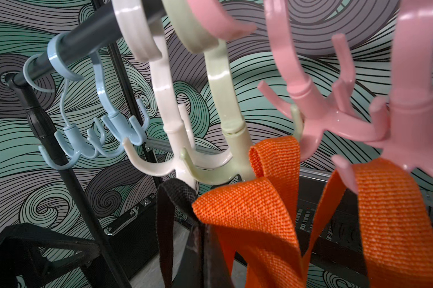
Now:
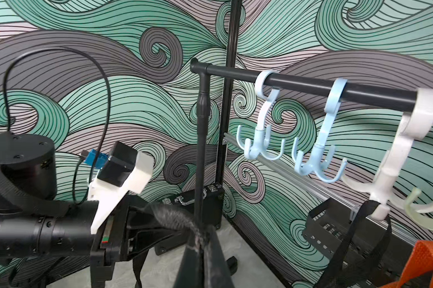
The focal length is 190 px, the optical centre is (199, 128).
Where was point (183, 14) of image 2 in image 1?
[31, 31]
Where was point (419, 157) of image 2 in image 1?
[276, 91]
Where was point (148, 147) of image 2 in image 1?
[50, 191]
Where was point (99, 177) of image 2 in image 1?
moved
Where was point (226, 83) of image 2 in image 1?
[124, 89]
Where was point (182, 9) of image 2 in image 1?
[26, 27]
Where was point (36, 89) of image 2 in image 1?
out of view
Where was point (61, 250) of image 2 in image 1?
moved
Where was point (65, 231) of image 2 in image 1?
moved
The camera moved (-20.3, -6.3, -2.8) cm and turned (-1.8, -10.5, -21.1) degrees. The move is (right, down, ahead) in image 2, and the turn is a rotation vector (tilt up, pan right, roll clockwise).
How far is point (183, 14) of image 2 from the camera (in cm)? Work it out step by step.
Same point in image 1: (31, 31)
Lens distortion: small, but non-square pixels can throw off triangulation
Depth ≈ 64.8 cm
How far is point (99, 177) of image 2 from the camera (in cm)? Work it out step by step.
Same point in image 1: it moved, so can't triangulate
Depth ≈ 18.9 cm
